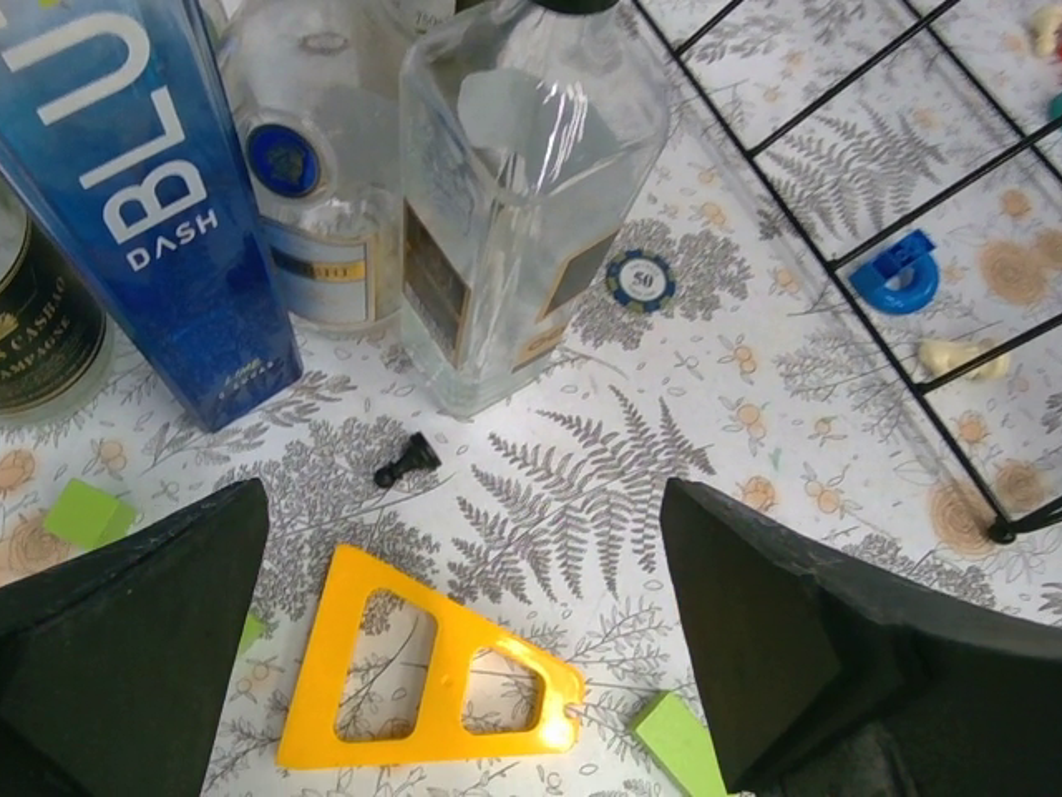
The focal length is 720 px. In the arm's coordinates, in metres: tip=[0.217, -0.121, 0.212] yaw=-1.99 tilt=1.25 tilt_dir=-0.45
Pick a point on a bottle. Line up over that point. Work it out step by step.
Bottle: pixel (535, 112)
Where the gripper would land: (423, 599)
Gap right in the image: about 0.018 m
Gap up in the image: about 0.104 m
Image right, in the arm's axes = (cos(yaw), sin(yaw)) = (cos(-1.99), sin(-1.99)) = (-0.407, -0.913)
Image up, in the arm's axes = (-sin(yaw), cos(yaw)) = (0.913, -0.407)
Move = gap right * image right + gap up * image up = 0.018 * (-0.407, -0.913) + 0.104 * (0.913, -0.407) = (0.088, -0.059) m
Goal = tip + move = (0.217, -0.121) + (0.088, -0.059) = (0.305, -0.180) m
Distance to move = sqrt(0.088^2 + (-0.059)^2) = 0.106 m
Lined up before the move (within 0.02 m)? 0.106 >= 0.02, so no
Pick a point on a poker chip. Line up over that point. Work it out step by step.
Poker chip: pixel (638, 269)
Where the gripper would land: (423, 599)
Gap right in the image: about 0.118 m
Gap up in the image: about 0.186 m
Image right, in the arm's axes = (cos(yaw), sin(yaw)) = (cos(-1.99), sin(-1.99)) = (-0.407, -0.913)
Image up, in the arm's axes = (-sin(yaw), cos(yaw)) = (0.913, -0.407)
Move = gap right * image right + gap up * image up = 0.118 * (-0.407, -0.913) + 0.186 * (0.913, -0.407) = (0.122, -0.183) m
Goal = tip + move = (0.217, -0.121) + (0.122, -0.183) = (0.339, -0.304) m
Distance to move = sqrt(0.122^2 + (-0.183)^2) = 0.220 m
Lined up before the move (within 0.02 m)? 0.220 >= 0.02, so no
